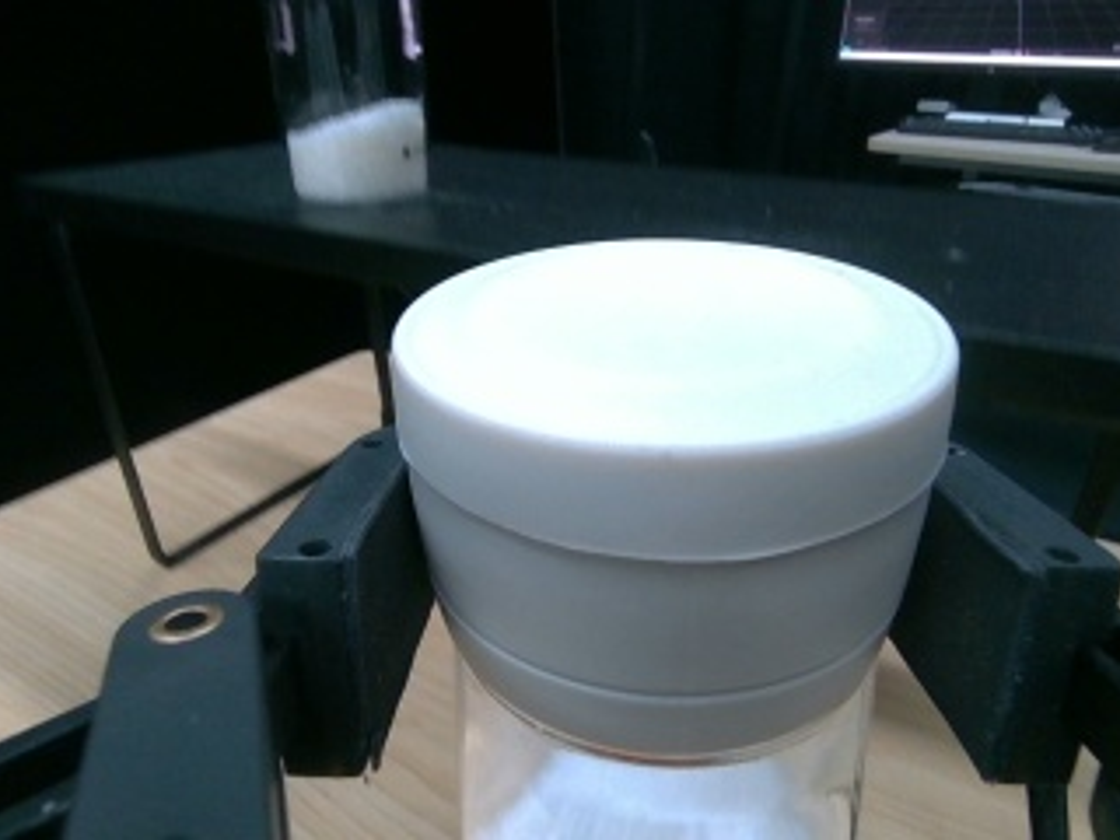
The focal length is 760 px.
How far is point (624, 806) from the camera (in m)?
0.078
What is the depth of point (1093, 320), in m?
0.179
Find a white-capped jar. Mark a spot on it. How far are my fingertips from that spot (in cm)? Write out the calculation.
Where the fingertips would meet: pixel (643, 464), depth ≈ 11.2 cm
White-capped jar: pixel (673, 397), depth ≈ 6.7 cm
Forward = object depth − fingertip depth = 6.7 − 11.2 = -4.5 cm
Right of the fingertips ≈ -0.1 cm
Down from the fingertips ≈ -0.9 cm
Total distance = √(forward² + right² + down²) = √((-4.5)² + (-0.1)² + (-0.9)²) = 4.6 cm
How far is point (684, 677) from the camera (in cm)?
7.0
